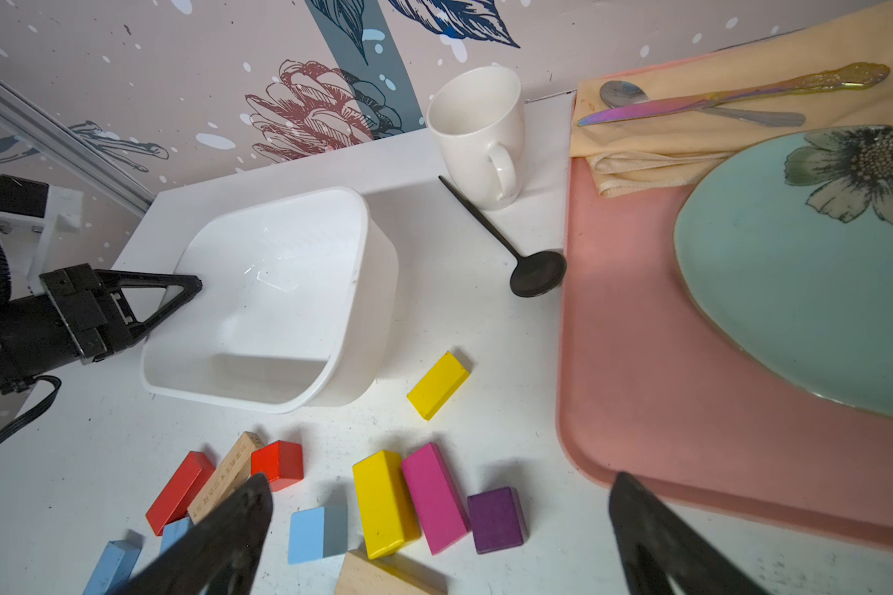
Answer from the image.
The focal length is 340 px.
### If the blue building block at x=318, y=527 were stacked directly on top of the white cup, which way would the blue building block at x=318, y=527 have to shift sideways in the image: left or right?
right

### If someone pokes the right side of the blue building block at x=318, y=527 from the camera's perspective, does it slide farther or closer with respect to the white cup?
farther

